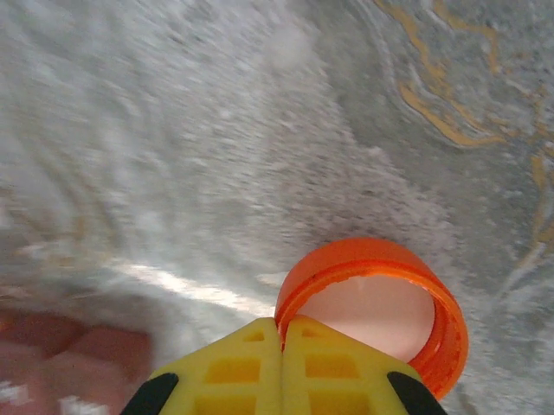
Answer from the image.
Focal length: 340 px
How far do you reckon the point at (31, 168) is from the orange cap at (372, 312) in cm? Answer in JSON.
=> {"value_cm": 12.9}
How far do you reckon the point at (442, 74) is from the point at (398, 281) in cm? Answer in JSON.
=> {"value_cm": 6.2}
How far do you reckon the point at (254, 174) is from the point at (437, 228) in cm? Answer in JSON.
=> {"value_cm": 6.0}
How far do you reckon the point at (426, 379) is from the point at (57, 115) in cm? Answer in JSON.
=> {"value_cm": 14.7}
